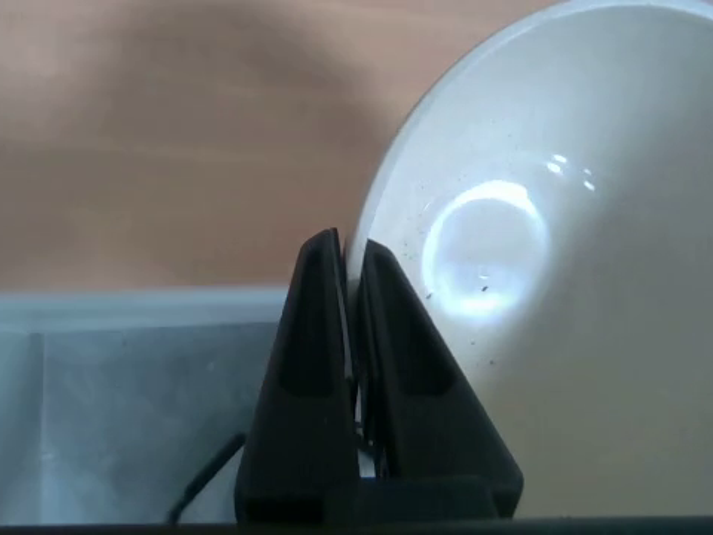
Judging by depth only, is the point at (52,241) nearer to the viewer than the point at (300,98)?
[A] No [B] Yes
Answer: B
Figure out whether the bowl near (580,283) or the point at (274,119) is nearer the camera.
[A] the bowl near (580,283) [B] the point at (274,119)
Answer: A
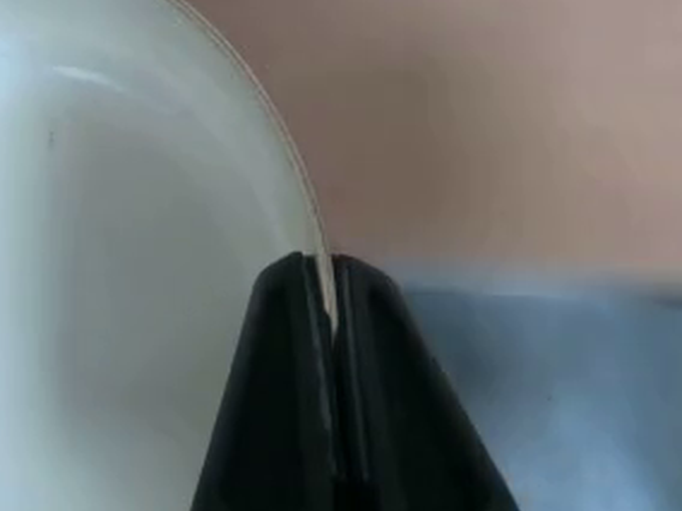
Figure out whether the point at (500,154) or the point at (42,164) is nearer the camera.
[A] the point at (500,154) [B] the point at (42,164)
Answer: B
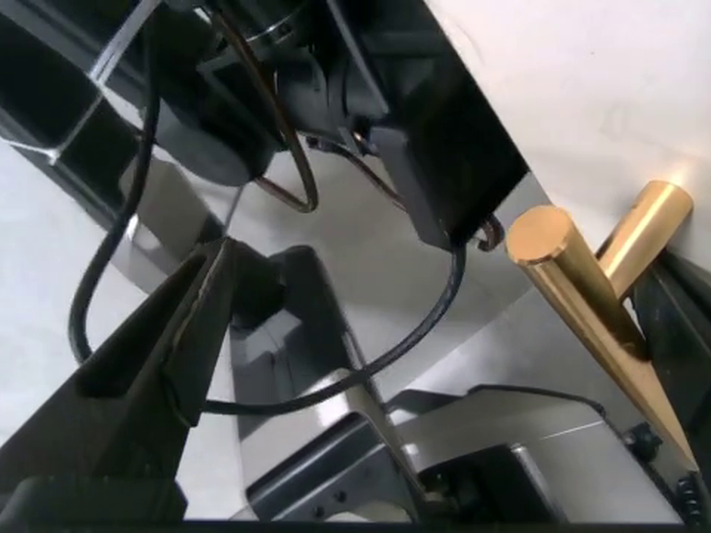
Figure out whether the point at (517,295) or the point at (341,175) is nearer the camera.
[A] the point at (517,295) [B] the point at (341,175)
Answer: B
